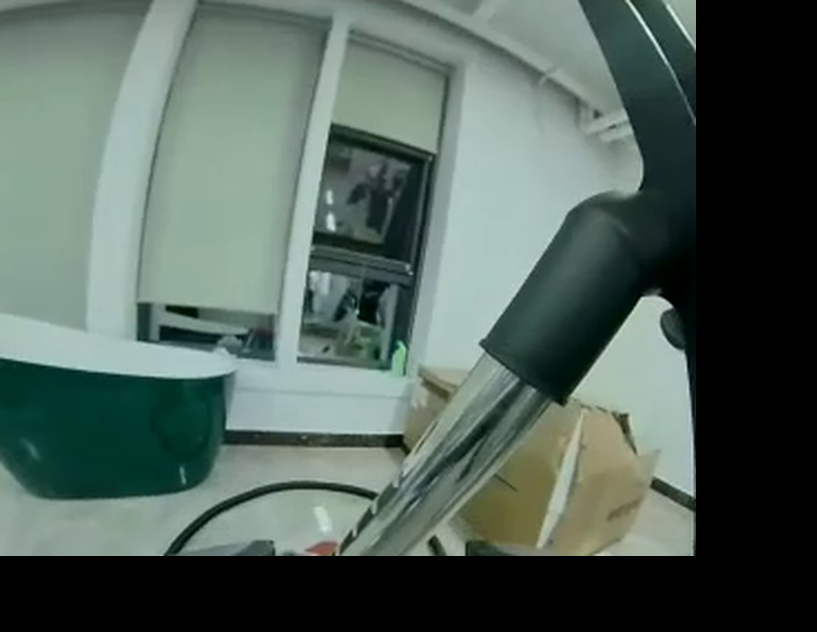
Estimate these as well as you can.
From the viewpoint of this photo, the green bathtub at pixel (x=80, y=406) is 3.0 feet away.
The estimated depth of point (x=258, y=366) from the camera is 5.6 feet.
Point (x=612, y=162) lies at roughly 7.7 feet from the camera.
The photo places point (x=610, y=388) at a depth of 6.4 feet.
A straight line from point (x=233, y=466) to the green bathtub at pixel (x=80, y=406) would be 2.5 feet long.
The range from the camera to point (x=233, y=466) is 4.5 feet.
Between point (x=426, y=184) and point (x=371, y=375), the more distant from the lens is point (x=426, y=184).
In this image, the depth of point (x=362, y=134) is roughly 6.7 feet.
